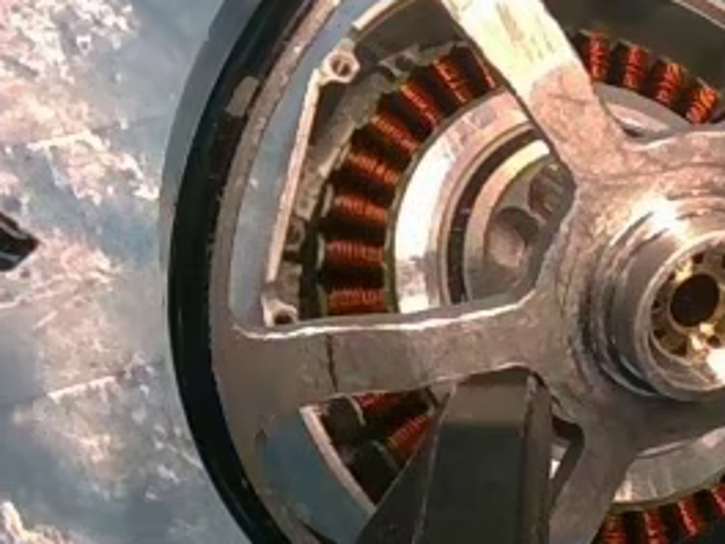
Depth check: is the surface at (363, 435) in front of the surface at (443, 413) from the camera's point of view? Reply YES or NO.
Answer:
NO
Check the photo: how much farther is the surface at (94, 446) than the surface at (457, 317)?
Answer:
0.069 metres
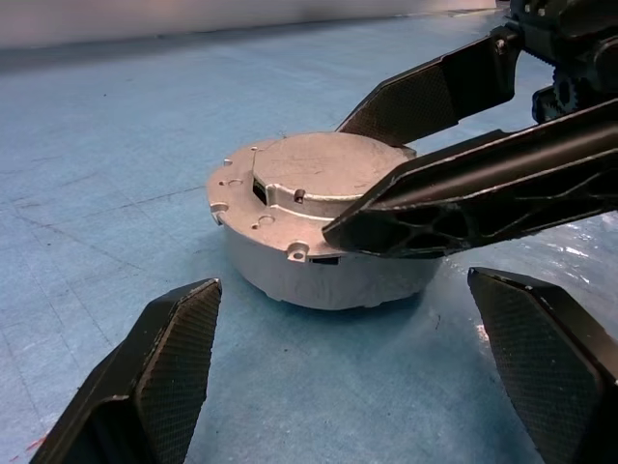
Depth check: is the surface at (89, 275) in front of the surface at (417, 284) from the camera's point of view? Reply YES or NO.
Answer:
NO
Check the photo: how much farther is the motor housing at (319, 275) than the surface at (84, 425)?
Answer:
0.062 metres
